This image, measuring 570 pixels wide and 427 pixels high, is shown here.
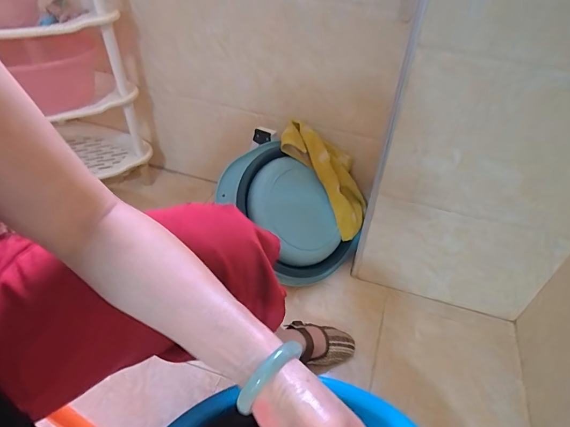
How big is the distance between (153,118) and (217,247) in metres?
0.902

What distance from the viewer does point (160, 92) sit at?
1.076 meters

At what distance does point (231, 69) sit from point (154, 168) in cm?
48.2

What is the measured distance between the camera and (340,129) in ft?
3.147

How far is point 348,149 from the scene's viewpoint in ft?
3.210

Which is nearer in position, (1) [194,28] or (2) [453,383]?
(2) [453,383]

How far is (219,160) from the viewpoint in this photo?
1.137 meters

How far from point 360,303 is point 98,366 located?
1.960ft

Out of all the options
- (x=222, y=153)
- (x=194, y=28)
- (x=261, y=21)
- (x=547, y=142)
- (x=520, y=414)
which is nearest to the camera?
(x=547, y=142)

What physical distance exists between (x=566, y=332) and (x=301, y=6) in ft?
2.773

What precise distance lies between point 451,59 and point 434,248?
40.0 cm

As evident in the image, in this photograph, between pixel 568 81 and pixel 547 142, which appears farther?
pixel 547 142

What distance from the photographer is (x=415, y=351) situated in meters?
0.781

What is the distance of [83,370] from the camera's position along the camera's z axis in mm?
421

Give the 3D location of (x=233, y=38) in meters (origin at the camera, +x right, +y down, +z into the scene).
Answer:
(-0.122, -0.427, 0.877)

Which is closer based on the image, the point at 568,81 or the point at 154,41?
the point at 568,81

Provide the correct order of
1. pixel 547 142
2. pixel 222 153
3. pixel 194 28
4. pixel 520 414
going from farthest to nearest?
pixel 222 153 > pixel 194 28 > pixel 520 414 > pixel 547 142

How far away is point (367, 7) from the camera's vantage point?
759 millimetres

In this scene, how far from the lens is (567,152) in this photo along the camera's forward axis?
22.55 inches

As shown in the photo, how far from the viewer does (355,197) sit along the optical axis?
3.086ft

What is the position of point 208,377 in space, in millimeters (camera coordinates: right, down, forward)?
(-154, 337, 743)

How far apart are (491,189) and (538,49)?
0.265 m

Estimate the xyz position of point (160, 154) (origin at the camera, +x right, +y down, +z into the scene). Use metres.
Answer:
(-0.410, -0.196, 1.221)
